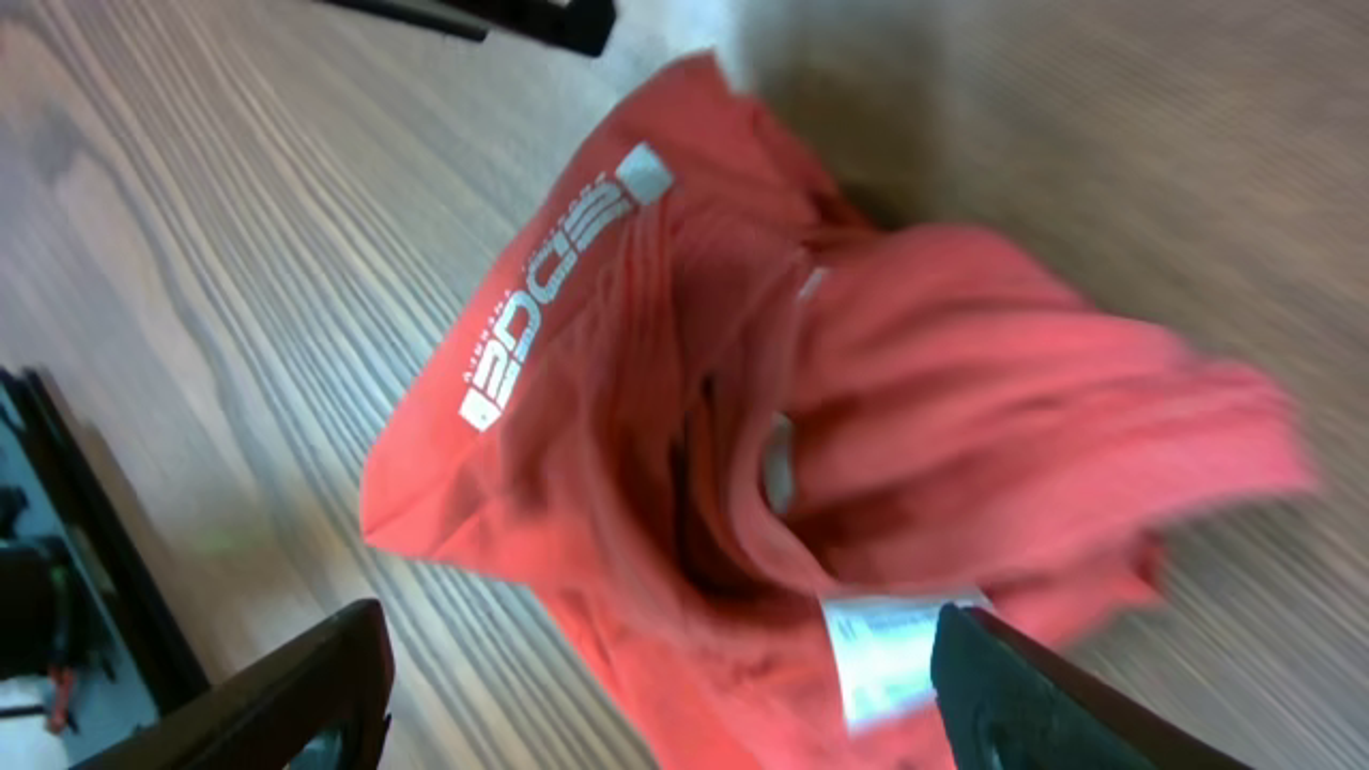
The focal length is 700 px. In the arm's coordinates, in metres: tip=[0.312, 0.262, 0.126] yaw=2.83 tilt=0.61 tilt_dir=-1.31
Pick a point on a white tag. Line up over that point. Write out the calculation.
White tag: at (882, 627)
Spot straight below the gripper: (773, 564)
Offset right in the picture ≈ 0.022 m
Offset up in the picture ≈ -0.013 m
Picture right, in the arm's axes = (cos(yaw), sin(yaw)) = (cos(2.83), sin(2.83)) = (-0.952, 0.307)
Picture up, in the arm's axes = (-sin(yaw), cos(yaw)) = (-0.307, -0.952)
Move = offset right × picture right + offset up × picture up = 0.022 × (-0.952, 0.307) + (-0.013) × (-0.307, -0.952) = (-0.017, 0.019) m
Target = tip + move = (0.312, 0.262) + (-0.017, 0.019) = (0.295, 0.281) m
Distance to move = √((-0.017)² + 0.019²) = 0.025 m
Lined up to begin with (within 0.02 m)? 0.025 ≥ 0.02, so no
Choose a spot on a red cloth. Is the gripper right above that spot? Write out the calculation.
Red cloth: at (1019, 428)
Spot straight below the gripper: (773, 564)
Offset right in the picture ≈ 0.049 m
Offset up in the picture ≈ 0.030 m
Picture right, in the arm's axes = (cos(yaw), sin(yaw)) = (cos(2.83), sin(2.83)) = (-0.952, 0.307)
Picture up, in the arm's axes = (-sin(yaw), cos(yaw)) = (-0.307, -0.952)
Move = offset right × picture right + offset up × picture up = 0.049 × (-0.952, 0.307) + 0.030 × (-0.307, -0.952) = (-0.056, -0.014) m
Target = tip + move = (0.312, 0.262) + (-0.056, -0.014) = (0.256, 0.248) m
Distance to move = √((-0.056)² + (-0.014)²) = 0.058 m
Lined up (within 0.02 m)? 0.058 ≥ 0.02, so no
